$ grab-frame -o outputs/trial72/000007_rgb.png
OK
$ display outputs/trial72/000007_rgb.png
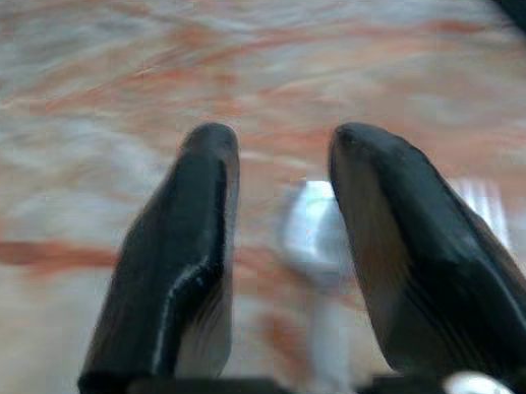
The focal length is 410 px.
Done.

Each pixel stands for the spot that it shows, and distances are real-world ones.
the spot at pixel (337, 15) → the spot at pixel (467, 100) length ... 24 cm.
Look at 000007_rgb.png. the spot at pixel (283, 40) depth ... 42 cm.
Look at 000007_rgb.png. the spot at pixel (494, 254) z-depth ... 7 cm.
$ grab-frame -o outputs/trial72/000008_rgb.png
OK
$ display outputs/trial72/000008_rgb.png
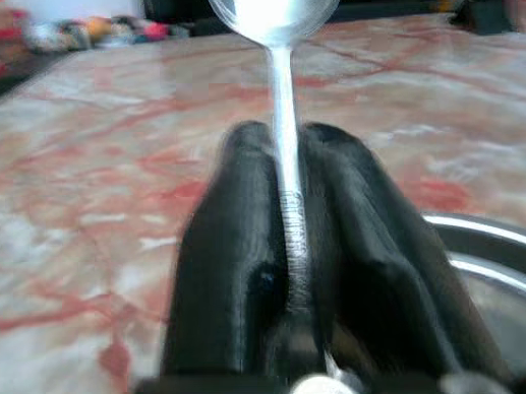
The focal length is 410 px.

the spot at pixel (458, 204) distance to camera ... 28 cm.
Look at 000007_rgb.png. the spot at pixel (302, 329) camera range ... 15 cm.
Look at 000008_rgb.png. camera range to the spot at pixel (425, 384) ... 6 cm.
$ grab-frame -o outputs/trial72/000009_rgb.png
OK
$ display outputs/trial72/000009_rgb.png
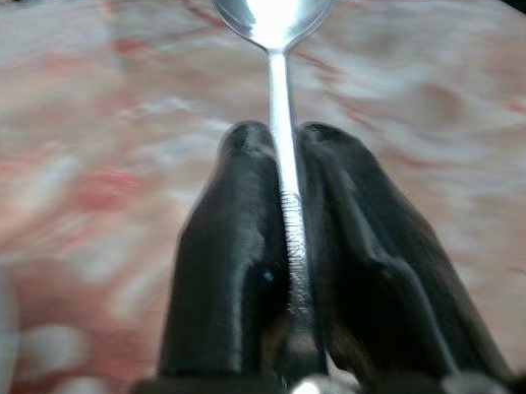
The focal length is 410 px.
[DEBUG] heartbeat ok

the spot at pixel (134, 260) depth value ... 19 cm.
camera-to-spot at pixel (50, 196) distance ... 23 cm.
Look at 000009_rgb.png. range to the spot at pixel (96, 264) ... 19 cm.
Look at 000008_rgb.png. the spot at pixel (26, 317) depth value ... 22 cm.
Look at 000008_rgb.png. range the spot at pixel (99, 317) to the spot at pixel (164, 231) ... 7 cm.
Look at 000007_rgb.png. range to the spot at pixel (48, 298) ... 17 cm.
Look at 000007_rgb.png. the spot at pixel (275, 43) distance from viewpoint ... 41 cm.
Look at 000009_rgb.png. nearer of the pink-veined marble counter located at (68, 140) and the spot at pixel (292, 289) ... The spot at pixel (292, 289).
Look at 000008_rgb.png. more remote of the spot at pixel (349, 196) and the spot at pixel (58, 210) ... The spot at pixel (58, 210).
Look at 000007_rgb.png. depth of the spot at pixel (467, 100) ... 29 cm.
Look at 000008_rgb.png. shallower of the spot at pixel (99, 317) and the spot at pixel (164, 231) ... The spot at pixel (99, 317).
